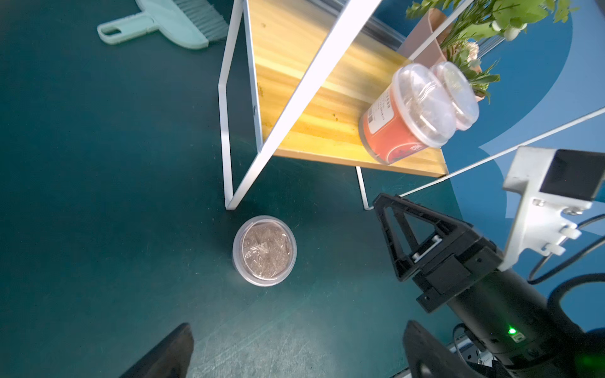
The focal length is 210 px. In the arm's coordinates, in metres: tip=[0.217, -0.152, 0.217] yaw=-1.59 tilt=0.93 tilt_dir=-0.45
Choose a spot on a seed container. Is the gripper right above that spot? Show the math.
Seed container: at (265, 251)
Where the gripper would land: (218, 299)
Gap right in the picture ≈ 0.036 m
Gap up in the picture ≈ 0.050 m
Picture right, in the arm's axes = (cos(yaw), sin(yaw)) = (cos(-1.59), sin(-1.59)) = (-0.019, -1.000)
Picture up, in the arm's axes = (-sin(yaw), cos(yaw)) = (1.000, -0.019)
Move = gap right · picture right + gap up · picture up = 0.036 · (-0.019, -1.000) + 0.050 · (1.000, -0.019) = (0.049, -0.037) m
New position = tip + move = (0.217, -0.152) + (0.049, -0.037) = (0.266, -0.189) m
Length of the move = √(0.049² + (-0.037)²) = 0.061 m
Lined up (within 0.02 m)? 0.061 ≥ 0.02, so no
